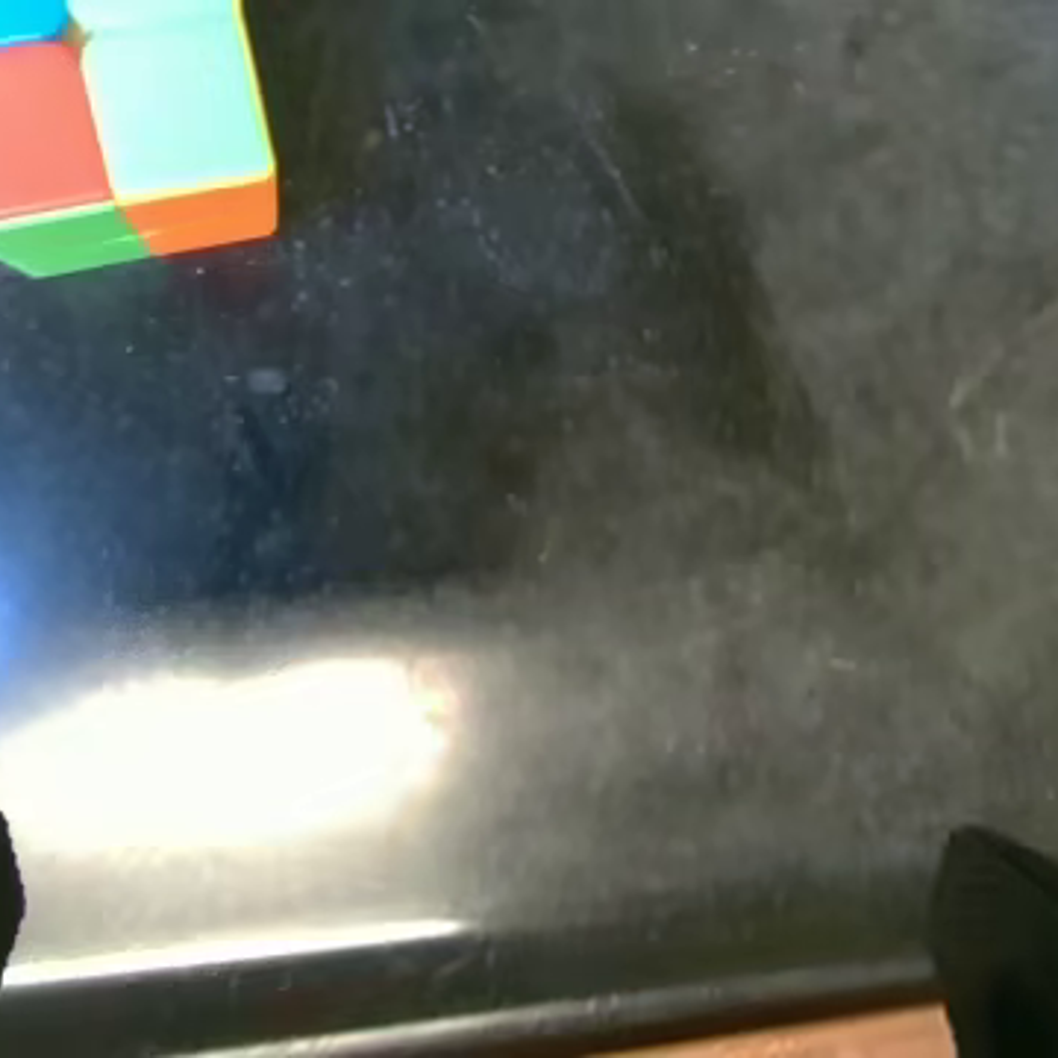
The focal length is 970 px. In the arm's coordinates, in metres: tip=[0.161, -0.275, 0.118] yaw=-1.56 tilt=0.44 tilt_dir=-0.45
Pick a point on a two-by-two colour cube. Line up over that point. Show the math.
Two-by-two colour cube: pixel (83, 98)
Going straight down, the gripper lands at: (375, 627)
Offset right in the picture ~ -0.049 m
Offset up in the picture ~ 0.089 m
Picture right, in the arm's axes = (cos(yaw), sin(yaw)) = (cos(-1.56), sin(-1.56)) = (0.011, -1.000)
Picture up, in the arm's axes = (-sin(yaw), cos(yaw)) = (1.000, 0.011)
Move = offset right * picture right + offset up * picture up = -0.049 * (0.011, -1.000) + 0.089 * (1.000, 0.011) = (0.088, 0.050) m
New position = tip + move = (0.161, -0.275) + (0.088, 0.050) = (0.249, -0.225) m
Length of the move = sqrt(0.088**2 + 0.050**2) = 0.101 m
Already lined up (within 0.02 m)? 0.101 >= 0.02, so no
